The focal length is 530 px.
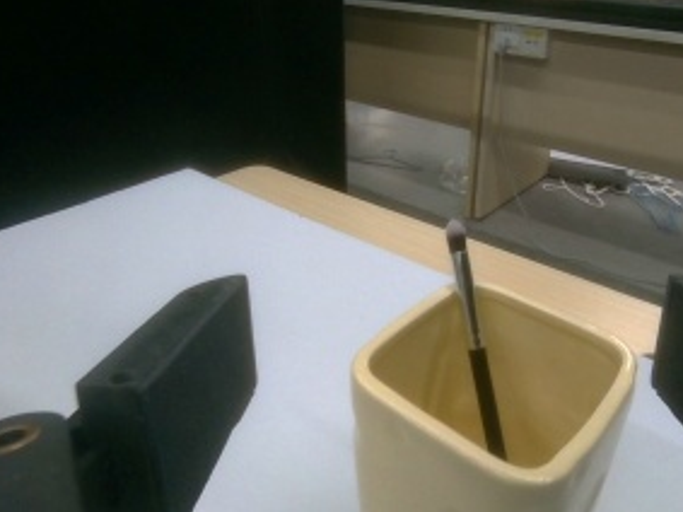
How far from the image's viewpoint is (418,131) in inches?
93.21

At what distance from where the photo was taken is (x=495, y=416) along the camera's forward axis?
0.213m

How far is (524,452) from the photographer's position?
233mm

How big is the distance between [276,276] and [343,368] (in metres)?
0.121

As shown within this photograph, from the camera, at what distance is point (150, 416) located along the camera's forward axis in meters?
0.066

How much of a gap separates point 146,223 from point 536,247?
1392 mm

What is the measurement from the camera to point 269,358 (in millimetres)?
352

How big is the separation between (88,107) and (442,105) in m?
0.967

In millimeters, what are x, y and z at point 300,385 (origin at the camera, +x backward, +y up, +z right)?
(-331, -80, -24)

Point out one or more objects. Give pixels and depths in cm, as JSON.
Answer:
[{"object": "cup", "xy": [459, 489], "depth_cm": 15.8}, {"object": "thin black-handled brush", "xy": [471, 346], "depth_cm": 21.2}]

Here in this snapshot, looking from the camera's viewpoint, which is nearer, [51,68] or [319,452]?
[319,452]

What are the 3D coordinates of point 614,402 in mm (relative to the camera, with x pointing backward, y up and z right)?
(-160, -48, 89)

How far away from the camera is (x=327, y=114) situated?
142.7cm

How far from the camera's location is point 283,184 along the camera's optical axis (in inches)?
24.37

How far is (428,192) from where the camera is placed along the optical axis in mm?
1956

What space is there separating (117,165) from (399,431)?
107.8 cm

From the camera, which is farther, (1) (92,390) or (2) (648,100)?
(2) (648,100)

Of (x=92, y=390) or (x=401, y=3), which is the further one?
(x=401, y=3)
